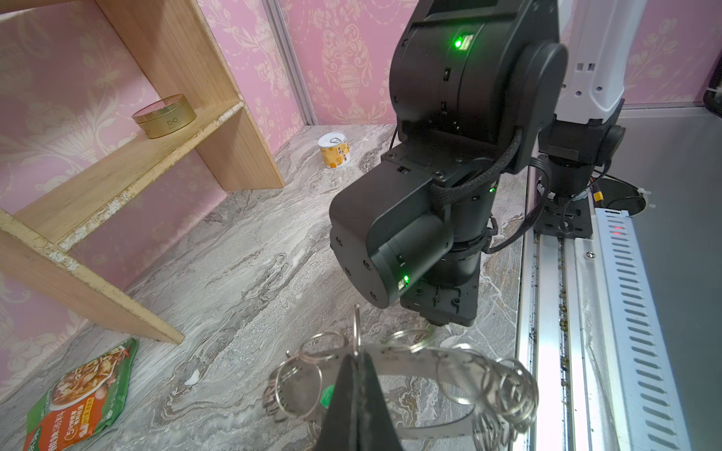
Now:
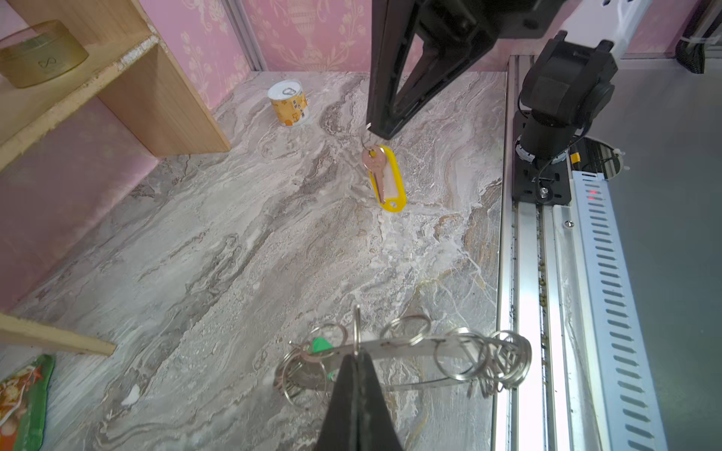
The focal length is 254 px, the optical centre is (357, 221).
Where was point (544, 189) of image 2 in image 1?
[565, 223]
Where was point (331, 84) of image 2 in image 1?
[370, 134]
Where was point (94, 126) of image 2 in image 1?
[187, 166]
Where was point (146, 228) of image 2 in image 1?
[214, 246]
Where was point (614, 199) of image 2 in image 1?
[639, 235]
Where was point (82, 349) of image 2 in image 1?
[162, 334]
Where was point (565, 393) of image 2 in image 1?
[586, 413]
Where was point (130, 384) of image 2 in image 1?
[192, 368]
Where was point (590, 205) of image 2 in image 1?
[613, 238]
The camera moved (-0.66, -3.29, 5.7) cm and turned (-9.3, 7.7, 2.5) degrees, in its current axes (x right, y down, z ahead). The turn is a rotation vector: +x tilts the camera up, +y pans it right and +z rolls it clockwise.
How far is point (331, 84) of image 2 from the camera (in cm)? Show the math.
Same point in image 1: (370, 134)
Lens distortion: small, but non-square pixels can throw off triangulation
Estimated depth ≈ 65.5 cm
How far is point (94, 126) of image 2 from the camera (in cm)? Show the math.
Same point in image 1: (187, 166)
Lens distortion: small
Corrected for the turn = (187, 166) rotated by (9.3, -7.7, -2.5) degrees = (118, 121)
Disparity in x = 118 − 94 = 24 px
Pixels from centre = 118 − 357 = -239 px
Depth = (focal length × move right − pixels from centre × move ahead) / disparity = (254 × (-0.66) − (-239) × 5.7) / 24 = (-167.64 − (-1362.3)) / 24 = 1194.66 / 24 = 49.8 cm
